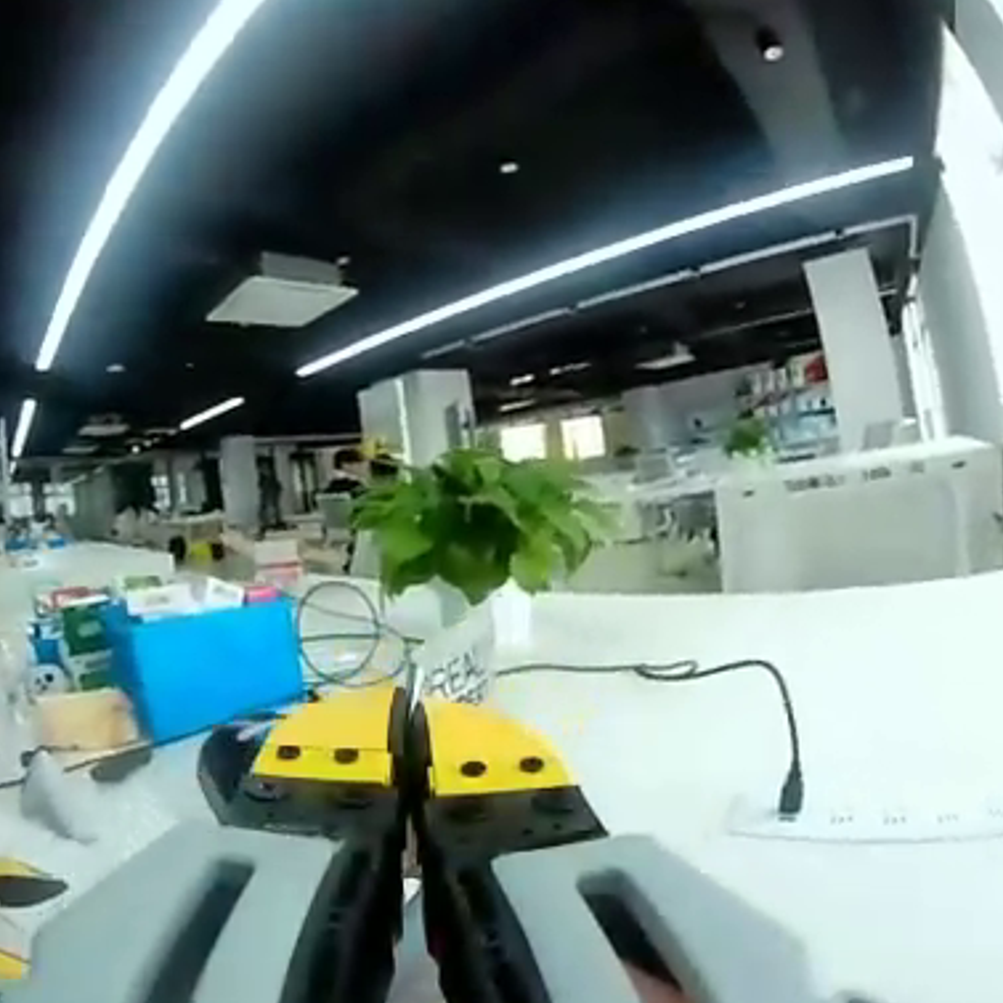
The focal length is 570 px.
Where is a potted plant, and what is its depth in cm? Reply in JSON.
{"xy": [465, 524], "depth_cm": 74.8}
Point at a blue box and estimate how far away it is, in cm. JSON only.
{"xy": [195, 672], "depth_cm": 55.9}
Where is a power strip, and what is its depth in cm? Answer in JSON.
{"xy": [831, 829], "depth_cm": 23.0}
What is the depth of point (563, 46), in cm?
205.0
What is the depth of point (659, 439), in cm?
504.6
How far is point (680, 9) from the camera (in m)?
1.77
